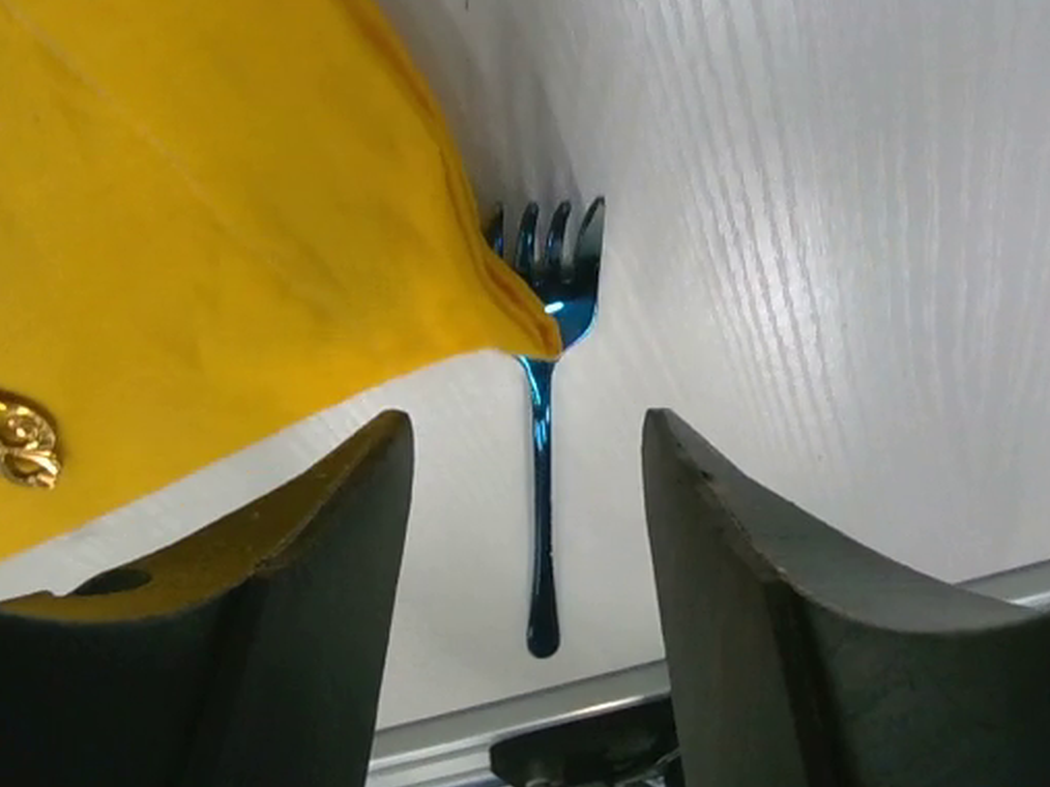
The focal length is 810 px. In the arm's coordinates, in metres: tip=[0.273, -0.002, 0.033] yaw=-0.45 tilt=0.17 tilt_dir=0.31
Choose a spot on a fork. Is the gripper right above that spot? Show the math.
Fork: at (560, 282)
Going straight down, the gripper lands at: (514, 355)
Offset right in the picture ≈ 0.010 m
Offset up in the picture ≈ 0.014 m
Picture right, in the arm's axes = (cos(yaw), sin(yaw)) = (cos(-0.45), sin(-0.45)) = (0.900, -0.435)
Picture up, in the arm's axes = (-sin(yaw), cos(yaw)) = (0.435, 0.900)
Move = offset right * picture right + offset up * picture up = 0.010 * (0.900, -0.435) + 0.014 * (0.435, 0.900) = (0.015, 0.008) m
New position = tip + move = (0.273, -0.002) + (0.015, 0.008) = (0.288, 0.006) m
Distance to move = sqrt(0.015^2 + 0.008^2) = 0.017 m
Lined up (within 0.02 m)? 0.017 < 0.02, so yes
